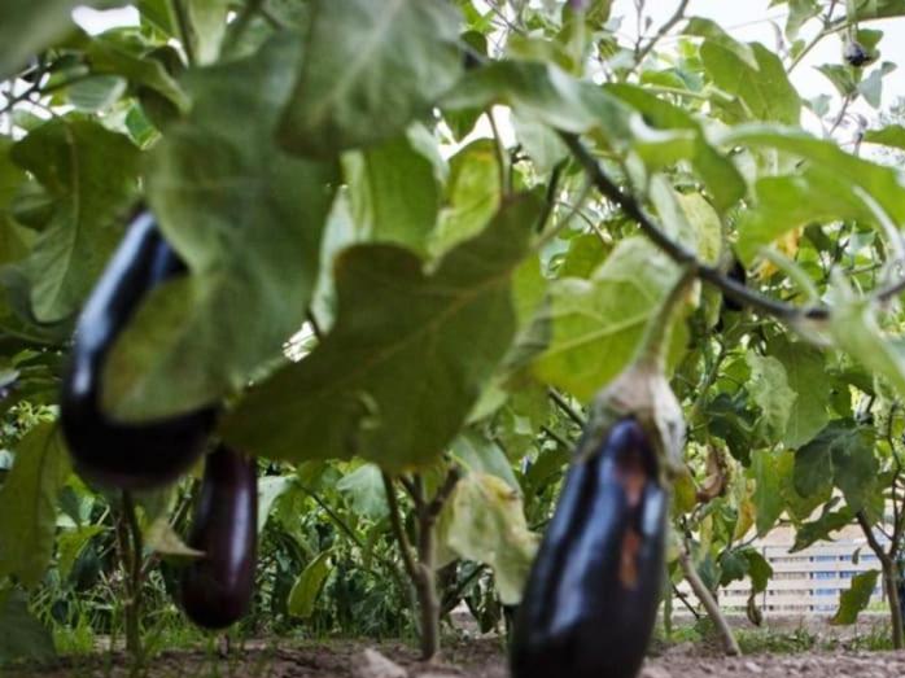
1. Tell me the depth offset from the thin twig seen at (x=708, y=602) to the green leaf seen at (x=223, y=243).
approx. -91.6 cm
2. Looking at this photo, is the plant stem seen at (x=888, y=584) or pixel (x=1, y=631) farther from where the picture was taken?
the plant stem seen at (x=888, y=584)
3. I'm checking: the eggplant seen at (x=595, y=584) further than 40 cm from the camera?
yes
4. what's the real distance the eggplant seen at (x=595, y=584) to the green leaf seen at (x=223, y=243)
approx. 25.7 cm
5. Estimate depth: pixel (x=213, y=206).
approx. 88.6 cm
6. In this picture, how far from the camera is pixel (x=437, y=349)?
approx. 98.2 cm
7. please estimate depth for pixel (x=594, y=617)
approx. 92.8 cm
